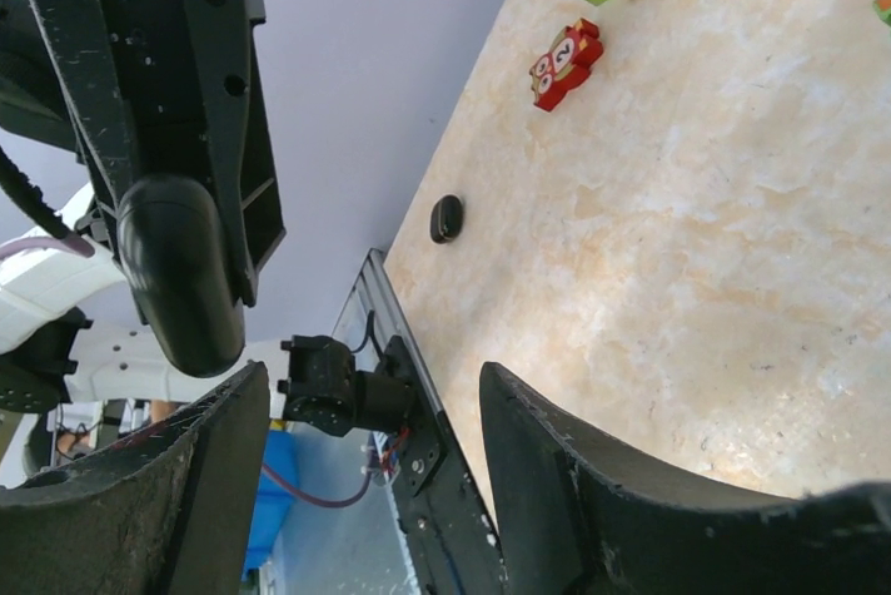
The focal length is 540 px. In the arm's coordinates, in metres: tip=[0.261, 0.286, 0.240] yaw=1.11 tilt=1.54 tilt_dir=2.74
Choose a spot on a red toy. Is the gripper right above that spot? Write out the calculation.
Red toy: at (560, 72)
Going straight down, the gripper lands at: (833, 490)
Error right in the picture ≈ -0.040 m
Error up in the picture ≈ 0.363 m
Picture right, in the arm's axes = (cos(yaw), sin(yaw)) = (cos(1.11), sin(1.11)) = (0.445, 0.896)
Picture up, in the arm's axes = (-sin(yaw), cos(yaw)) = (-0.896, 0.445)
Move = error right · picture right + error up · picture up = -0.040 · (0.445, 0.896) + 0.363 · (-0.896, 0.445) = (-0.343, 0.126) m
Goal = tip + move = (0.261, 0.286) + (-0.343, 0.126) = (-0.082, 0.412) m
Distance to move = √((-0.343)² + 0.126²) = 0.365 m
Lined up (within 0.02 m)? 0.365 ≥ 0.02, so no
